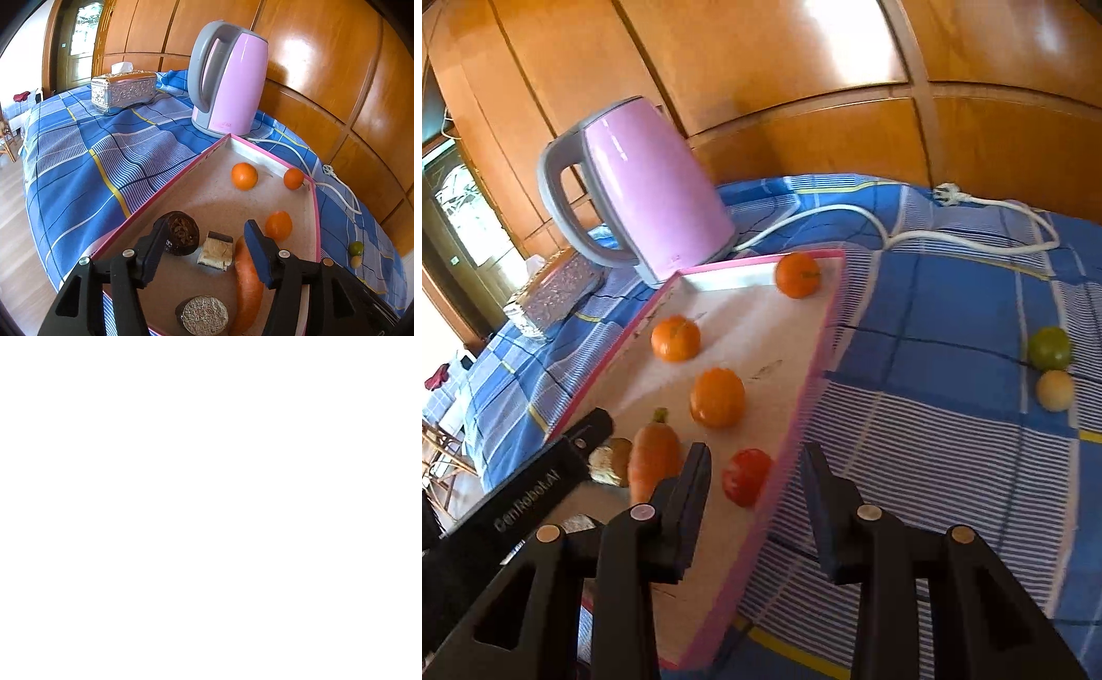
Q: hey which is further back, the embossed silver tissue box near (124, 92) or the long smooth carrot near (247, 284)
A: The embossed silver tissue box.
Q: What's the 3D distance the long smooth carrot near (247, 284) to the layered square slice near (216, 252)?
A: Around 41 mm.
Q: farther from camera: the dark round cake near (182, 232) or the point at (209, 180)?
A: The point at (209, 180).
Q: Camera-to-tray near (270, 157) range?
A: Around 279 mm.
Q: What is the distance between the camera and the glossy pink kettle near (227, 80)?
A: Around 250 mm.
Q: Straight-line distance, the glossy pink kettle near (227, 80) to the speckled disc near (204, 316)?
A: Around 329 mm.
